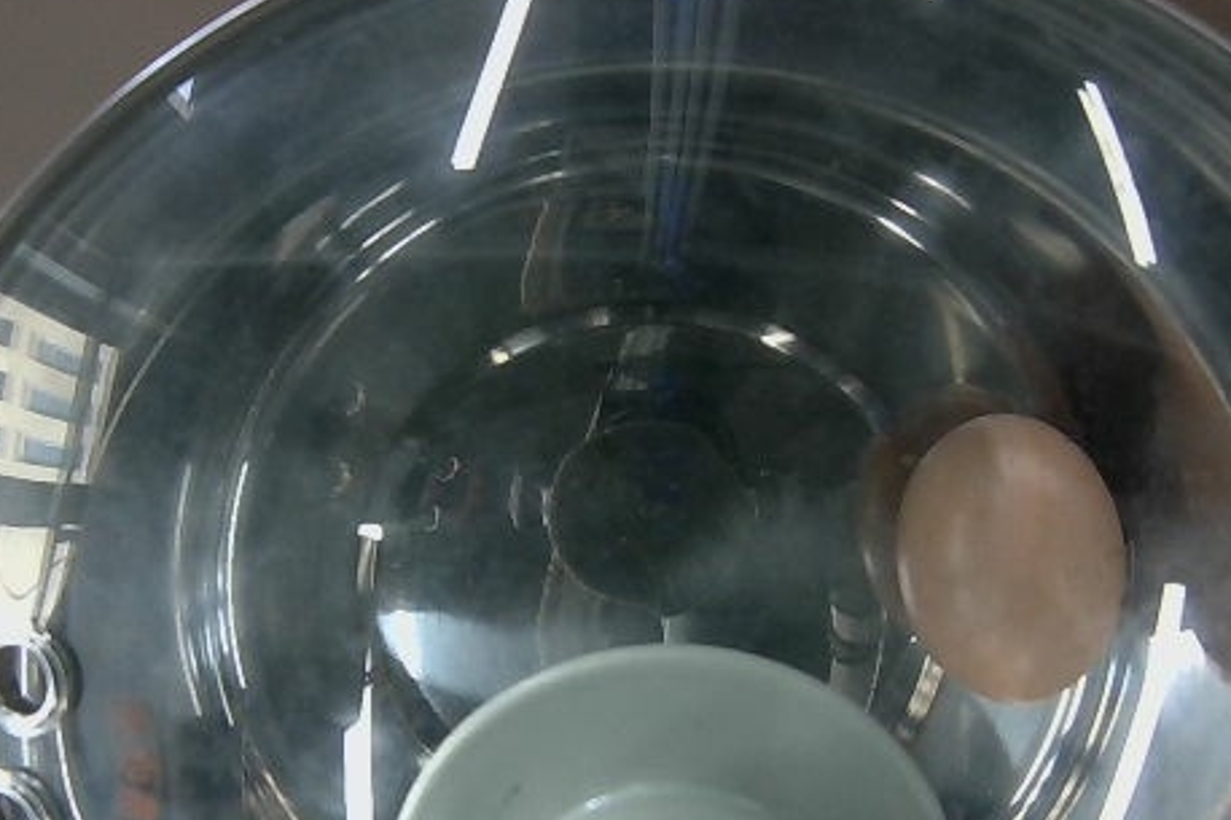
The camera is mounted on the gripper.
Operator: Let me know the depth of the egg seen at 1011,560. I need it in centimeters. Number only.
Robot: 23.5
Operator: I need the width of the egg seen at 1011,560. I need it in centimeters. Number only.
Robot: 4.3
